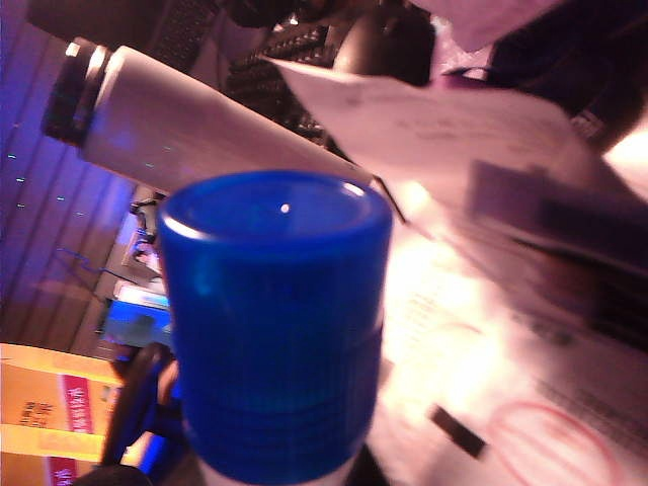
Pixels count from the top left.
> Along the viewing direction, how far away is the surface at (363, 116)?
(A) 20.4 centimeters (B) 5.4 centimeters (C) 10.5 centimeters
C
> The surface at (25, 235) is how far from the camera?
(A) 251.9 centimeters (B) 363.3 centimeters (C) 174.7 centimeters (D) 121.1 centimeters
D
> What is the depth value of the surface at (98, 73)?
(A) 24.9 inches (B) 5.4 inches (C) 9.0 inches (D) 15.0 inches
C
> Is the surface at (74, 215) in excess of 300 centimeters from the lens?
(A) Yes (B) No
B
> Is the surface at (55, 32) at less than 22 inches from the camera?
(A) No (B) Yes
A
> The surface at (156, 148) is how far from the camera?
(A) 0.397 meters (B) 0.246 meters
B
